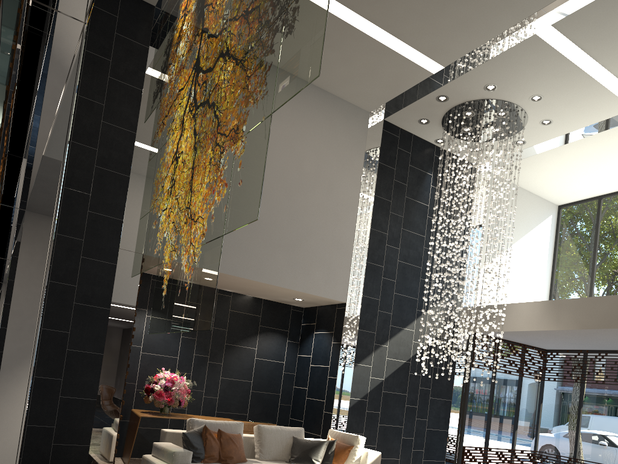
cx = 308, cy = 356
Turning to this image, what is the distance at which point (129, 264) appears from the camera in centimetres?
650

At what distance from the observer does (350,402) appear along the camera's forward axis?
8.37 metres

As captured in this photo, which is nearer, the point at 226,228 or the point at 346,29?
the point at 226,228

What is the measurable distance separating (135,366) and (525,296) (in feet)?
25.4

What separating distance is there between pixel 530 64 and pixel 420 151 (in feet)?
8.07

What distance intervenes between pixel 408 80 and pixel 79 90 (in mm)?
4423

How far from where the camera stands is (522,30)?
6.22 m

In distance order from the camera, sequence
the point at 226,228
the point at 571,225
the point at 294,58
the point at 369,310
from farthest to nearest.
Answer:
the point at 571,225, the point at 369,310, the point at 226,228, the point at 294,58

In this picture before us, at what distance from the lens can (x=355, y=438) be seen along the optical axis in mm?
6614

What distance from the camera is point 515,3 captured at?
582 cm

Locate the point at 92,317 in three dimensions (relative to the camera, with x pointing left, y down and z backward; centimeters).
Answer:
(261, -48, -629)

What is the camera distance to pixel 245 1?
329cm

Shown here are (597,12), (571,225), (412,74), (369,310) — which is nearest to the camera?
(597,12)

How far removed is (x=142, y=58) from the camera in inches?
257

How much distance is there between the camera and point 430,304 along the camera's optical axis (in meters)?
8.58

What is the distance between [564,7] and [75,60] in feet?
19.3

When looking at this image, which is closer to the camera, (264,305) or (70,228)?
(70,228)

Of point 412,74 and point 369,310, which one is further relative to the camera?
point 369,310

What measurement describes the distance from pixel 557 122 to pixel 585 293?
3.76 m

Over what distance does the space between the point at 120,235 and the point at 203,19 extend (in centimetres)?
303

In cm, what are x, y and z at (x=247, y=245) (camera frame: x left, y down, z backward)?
(87, -157, -735)

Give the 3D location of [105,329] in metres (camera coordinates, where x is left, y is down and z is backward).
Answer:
(2.49, -0.34, -6.37)

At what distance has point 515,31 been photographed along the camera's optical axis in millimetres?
6246
